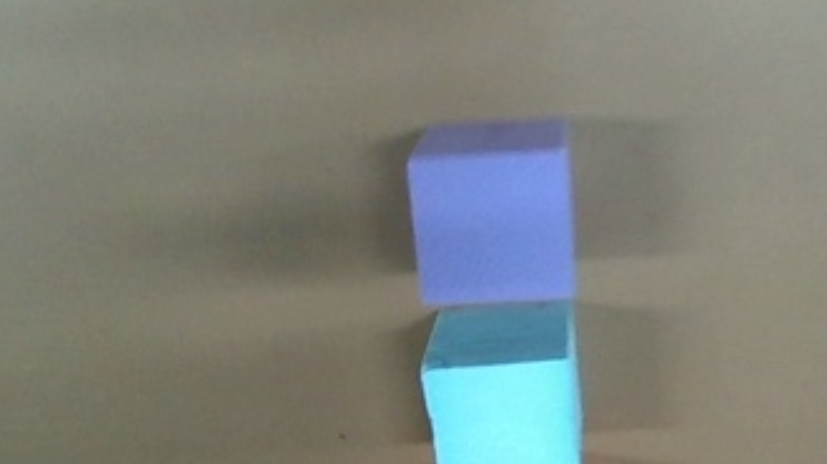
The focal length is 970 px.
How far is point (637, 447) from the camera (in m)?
0.468
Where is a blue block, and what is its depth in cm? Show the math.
Location: (497, 362)
Edges: (428, 401), (578, 394)
Apparent size = sqrt((578 - 428)^2 + (401 - 394)^2) = 150 px
Real size ≈ 6.3 cm
Depth = focal length * real size / apparent size = 970 * 6.3 / 150 = 40.7 cm
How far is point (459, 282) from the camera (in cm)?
38.4
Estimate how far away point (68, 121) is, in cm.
44.0
